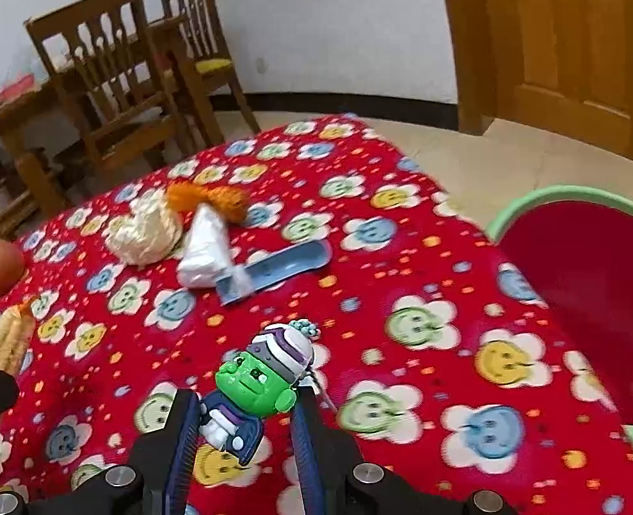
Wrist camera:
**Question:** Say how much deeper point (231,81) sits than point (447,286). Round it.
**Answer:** About 57 inches further away.

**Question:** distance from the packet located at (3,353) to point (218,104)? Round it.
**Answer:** That's roughly 100 inches.

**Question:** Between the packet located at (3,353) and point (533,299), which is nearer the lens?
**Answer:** The packet located at (3,353), it seems.

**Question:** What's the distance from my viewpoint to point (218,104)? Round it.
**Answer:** Estimated at 94 inches.

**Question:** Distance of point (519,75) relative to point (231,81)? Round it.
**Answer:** Around 51 inches.

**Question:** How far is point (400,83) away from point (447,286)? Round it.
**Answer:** Just about 66 inches.

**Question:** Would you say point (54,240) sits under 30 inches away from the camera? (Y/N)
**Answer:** Y

